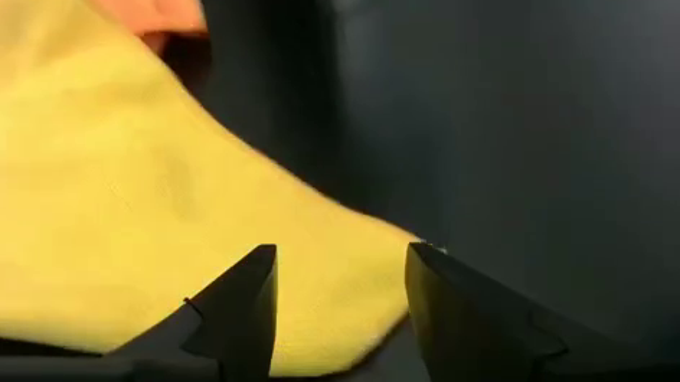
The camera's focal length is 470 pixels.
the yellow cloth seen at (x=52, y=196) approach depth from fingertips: 3.5 inches.
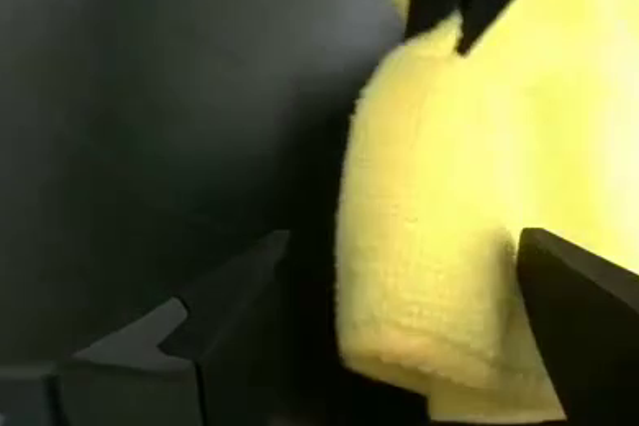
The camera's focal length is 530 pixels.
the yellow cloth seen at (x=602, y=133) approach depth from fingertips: 1.8 inches.
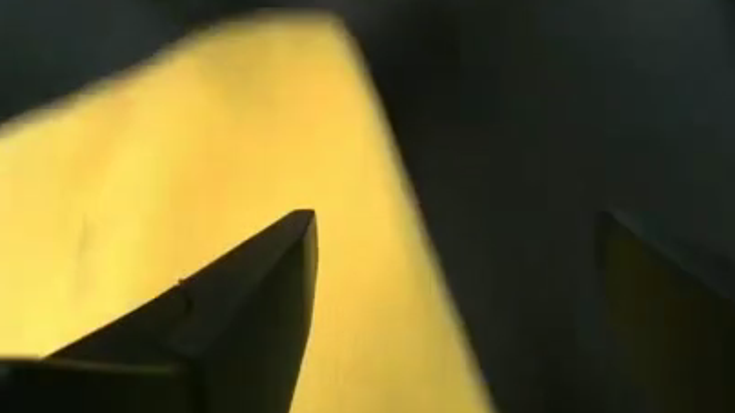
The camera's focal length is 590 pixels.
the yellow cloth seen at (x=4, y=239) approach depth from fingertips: 2.7 inches.
